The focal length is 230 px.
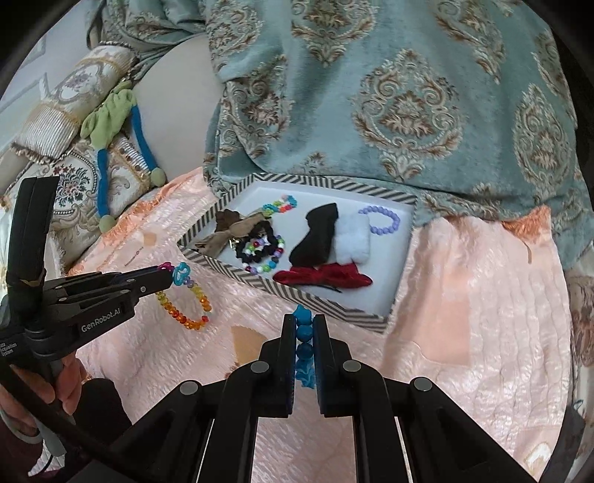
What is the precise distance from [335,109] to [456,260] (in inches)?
13.29

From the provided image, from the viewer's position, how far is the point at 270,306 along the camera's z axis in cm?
27.2

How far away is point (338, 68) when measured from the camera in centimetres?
31.6

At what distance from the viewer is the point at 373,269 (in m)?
0.281

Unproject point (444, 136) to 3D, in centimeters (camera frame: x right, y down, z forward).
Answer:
(25.1, -22.1, 29.2)

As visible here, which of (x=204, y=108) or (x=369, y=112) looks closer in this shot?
(x=369, y=112)

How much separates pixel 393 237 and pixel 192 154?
2.171ft

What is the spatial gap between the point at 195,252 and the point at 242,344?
155mm

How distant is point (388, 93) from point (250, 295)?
41.2cm

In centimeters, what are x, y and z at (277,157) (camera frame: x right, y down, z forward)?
(-4.7, -23.3, 46.4)

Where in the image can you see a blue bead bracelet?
(304, 334)

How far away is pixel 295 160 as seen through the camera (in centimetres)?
44.7

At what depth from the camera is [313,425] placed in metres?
0.166

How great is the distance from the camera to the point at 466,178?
0.303 metres

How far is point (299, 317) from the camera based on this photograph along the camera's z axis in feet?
0.406

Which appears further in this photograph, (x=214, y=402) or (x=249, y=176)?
(x=249, y=176)

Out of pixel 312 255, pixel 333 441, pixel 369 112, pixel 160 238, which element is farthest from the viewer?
pixel 160 238

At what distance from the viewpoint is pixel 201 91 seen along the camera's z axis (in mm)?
462
